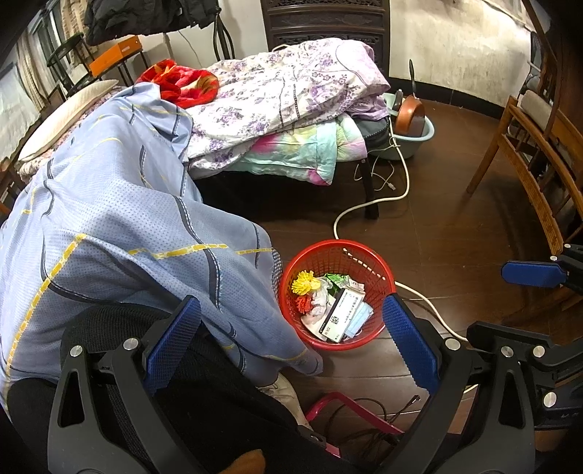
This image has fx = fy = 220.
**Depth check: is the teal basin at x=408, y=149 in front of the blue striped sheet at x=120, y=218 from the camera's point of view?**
nope

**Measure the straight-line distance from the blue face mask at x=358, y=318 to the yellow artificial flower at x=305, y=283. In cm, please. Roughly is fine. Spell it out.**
thirteen centimetres

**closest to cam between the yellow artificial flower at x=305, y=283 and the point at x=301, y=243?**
the yellow artificial flower at x=305, y=283

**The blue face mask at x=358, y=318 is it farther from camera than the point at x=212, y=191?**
nope

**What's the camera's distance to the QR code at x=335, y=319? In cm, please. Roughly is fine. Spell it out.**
forty centimetres

